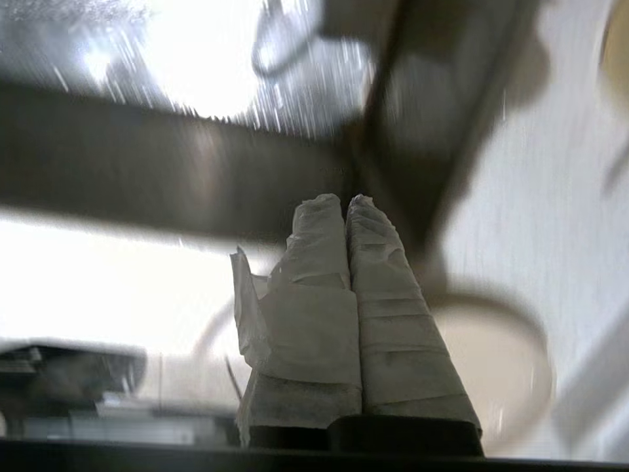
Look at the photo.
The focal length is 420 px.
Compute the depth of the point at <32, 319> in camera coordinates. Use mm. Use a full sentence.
The depth of the point at <32, 319> is 281 millimetres.
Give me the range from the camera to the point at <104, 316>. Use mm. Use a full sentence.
From where the picture was taken, the point at <104, 316> is about 288 millimetres away.
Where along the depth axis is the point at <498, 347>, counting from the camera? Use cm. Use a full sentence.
In this image, the depth of the point at <498, 347> is roughly 32.5 centimetres.
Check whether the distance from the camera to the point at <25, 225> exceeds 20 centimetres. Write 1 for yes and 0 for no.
1
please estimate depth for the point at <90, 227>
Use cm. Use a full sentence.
The camera is separated from the point at <90, 227> by 26.0 centimetres.
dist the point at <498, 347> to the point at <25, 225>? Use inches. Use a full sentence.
Going straight from the point at <498, 347> to the point at <25, 225> covers 13.2 inches.
